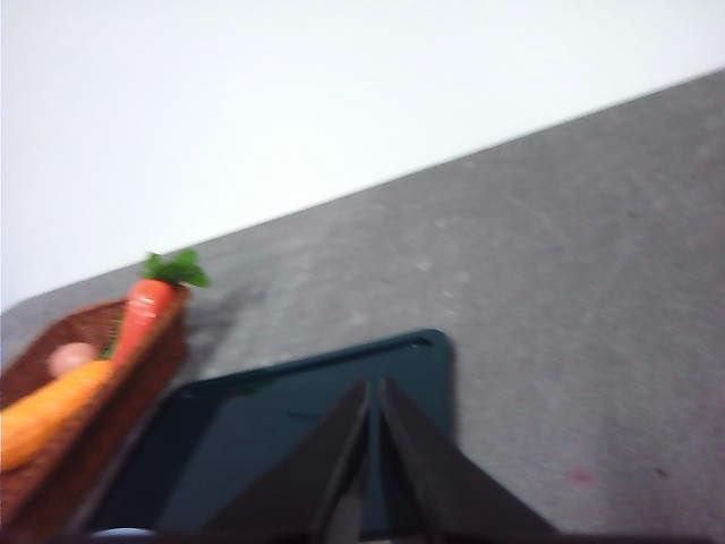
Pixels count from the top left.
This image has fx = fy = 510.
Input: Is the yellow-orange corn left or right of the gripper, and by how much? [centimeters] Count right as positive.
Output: -29.0
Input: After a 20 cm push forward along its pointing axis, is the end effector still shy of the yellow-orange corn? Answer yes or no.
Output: yes
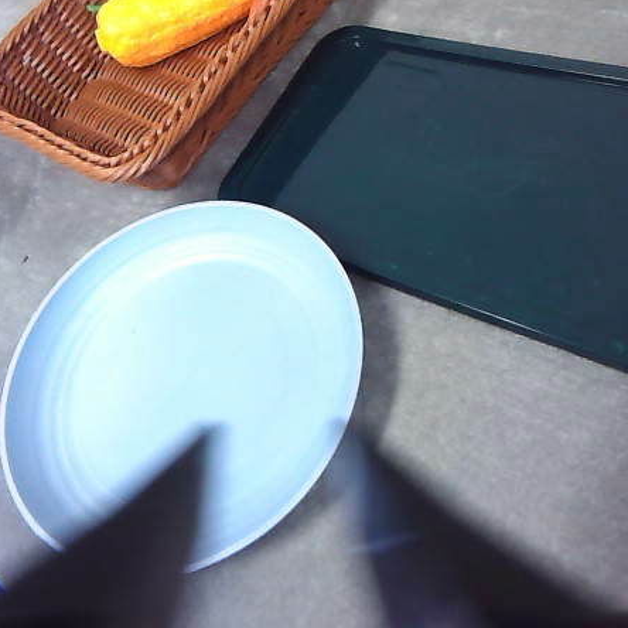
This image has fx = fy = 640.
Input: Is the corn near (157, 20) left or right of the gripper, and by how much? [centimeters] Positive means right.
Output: -8.0
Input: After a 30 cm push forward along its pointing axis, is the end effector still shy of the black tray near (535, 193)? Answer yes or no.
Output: no
